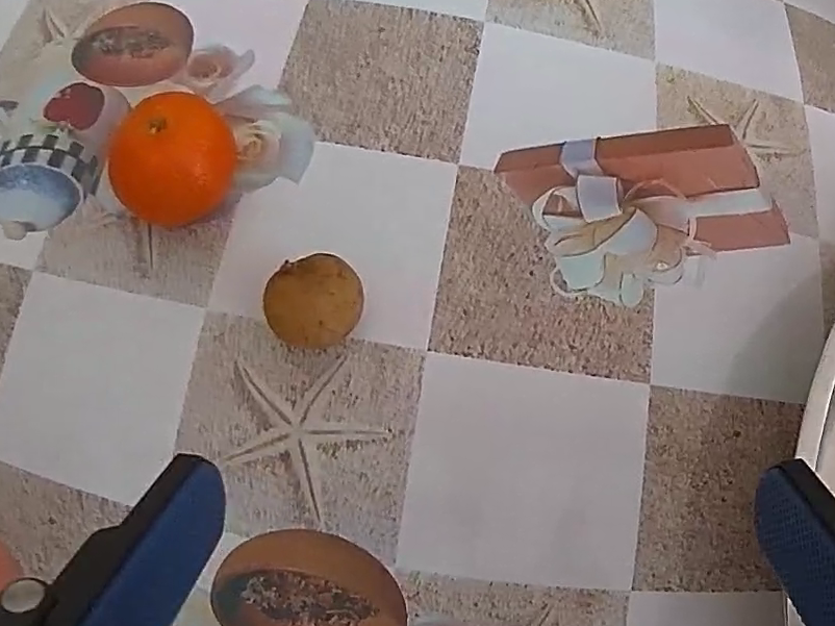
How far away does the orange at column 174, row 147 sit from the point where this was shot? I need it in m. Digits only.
0.158
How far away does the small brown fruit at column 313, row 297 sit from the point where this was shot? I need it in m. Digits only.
0.158
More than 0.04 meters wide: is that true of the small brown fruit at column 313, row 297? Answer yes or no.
no
